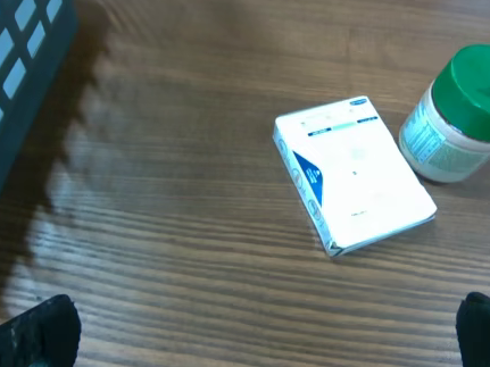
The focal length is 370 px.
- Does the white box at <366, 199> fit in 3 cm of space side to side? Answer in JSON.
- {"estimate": false}
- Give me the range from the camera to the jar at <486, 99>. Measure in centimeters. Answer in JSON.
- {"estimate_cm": 22.6}
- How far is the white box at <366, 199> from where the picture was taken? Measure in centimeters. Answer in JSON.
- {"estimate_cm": 25.4}
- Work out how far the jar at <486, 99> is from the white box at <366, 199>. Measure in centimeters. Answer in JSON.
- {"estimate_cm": 9.6}
